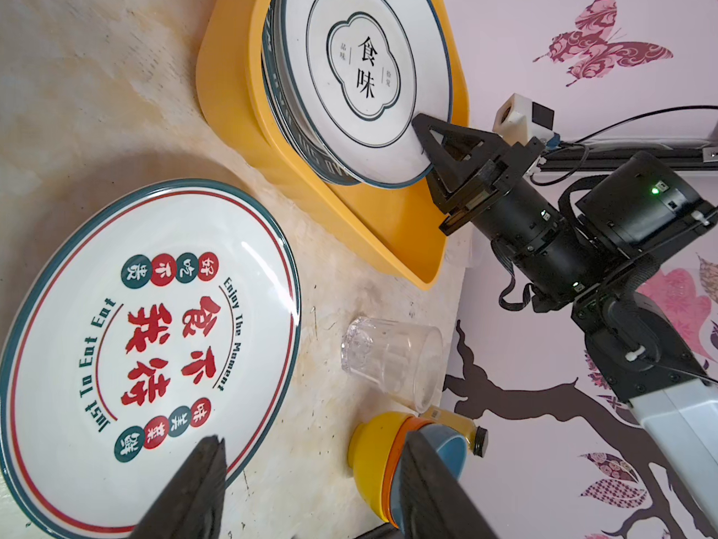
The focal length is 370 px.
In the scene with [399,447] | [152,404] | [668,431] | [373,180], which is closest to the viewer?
[152,404]

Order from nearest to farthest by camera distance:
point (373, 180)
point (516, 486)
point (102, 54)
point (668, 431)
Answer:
point (102, 54)
point (373, 180)
point (668, 431)
point (516, 486)

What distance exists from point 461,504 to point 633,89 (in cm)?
86.7

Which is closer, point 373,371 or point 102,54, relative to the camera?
point 102,54

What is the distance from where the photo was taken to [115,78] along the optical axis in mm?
174

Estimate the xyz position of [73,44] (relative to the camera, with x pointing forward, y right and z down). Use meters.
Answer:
(0.155, -0.138, -0.101)

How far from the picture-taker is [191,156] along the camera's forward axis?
22.2 centimetres

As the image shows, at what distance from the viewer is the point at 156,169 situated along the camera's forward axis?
0.20 metres

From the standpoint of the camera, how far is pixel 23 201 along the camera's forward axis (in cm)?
14.7

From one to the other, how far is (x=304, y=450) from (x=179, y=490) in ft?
1.11

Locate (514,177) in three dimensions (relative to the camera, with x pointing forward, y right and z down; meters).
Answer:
(0.316, 0.123, -0.071)

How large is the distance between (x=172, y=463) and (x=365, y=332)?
23.2 cm

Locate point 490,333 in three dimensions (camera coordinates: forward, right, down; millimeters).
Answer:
(872, 280, 128)

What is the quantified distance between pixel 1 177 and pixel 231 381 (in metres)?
0.18

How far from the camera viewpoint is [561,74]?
717mm

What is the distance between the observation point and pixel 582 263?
1.138ft

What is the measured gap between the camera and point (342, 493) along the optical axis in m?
0.47

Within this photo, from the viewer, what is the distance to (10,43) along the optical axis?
0.14 m

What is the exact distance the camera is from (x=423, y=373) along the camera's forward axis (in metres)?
0.44

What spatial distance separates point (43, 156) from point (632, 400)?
43.1 cm

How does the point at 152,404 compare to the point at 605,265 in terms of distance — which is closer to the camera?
the point at 152,404

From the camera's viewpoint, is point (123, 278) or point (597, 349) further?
point (597, 349)

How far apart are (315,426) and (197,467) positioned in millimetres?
335
